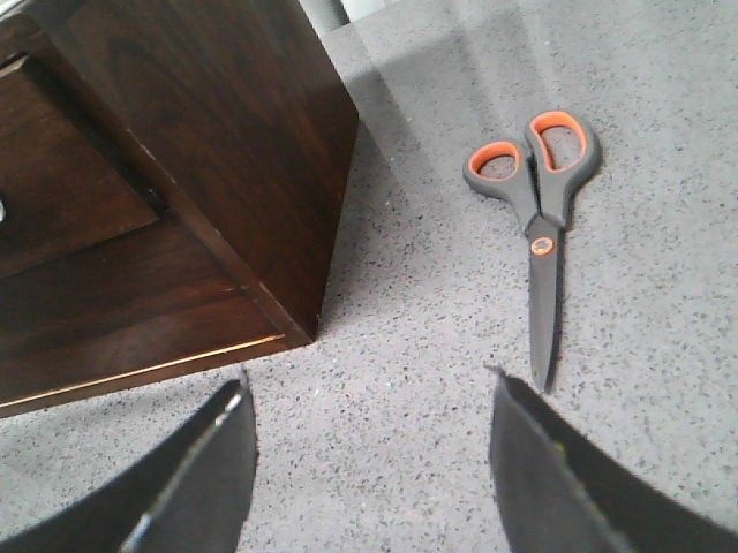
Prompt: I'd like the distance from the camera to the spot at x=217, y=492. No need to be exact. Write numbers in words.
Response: Ninety-three millimetres

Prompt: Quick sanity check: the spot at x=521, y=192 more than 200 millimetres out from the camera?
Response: Yes

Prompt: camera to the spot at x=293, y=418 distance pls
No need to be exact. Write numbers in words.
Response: Two hundred sixty millimetres

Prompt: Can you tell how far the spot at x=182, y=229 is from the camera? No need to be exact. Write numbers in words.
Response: Two hundred twenty-six millimetres

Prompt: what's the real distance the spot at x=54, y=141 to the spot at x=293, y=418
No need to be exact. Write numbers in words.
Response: One hundred forty-nine millimetres

